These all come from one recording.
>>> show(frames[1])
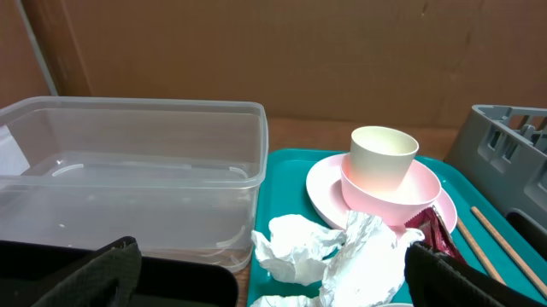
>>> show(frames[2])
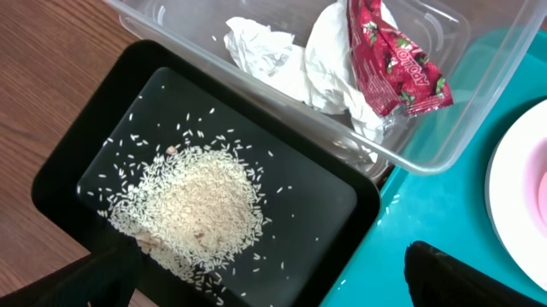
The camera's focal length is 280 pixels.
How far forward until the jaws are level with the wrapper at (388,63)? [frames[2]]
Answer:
15.0 centimetres
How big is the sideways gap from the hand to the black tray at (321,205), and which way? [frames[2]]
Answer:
4.5 centimetres to the right
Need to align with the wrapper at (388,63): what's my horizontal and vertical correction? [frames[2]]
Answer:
8.7 centimetres to the right, 4.1 centimetres up
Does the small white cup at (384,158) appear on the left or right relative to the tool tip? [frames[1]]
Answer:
right
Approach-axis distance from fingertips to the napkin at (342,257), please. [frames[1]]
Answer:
7.7 centimetres
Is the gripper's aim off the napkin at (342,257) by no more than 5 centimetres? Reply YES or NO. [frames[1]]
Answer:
NO
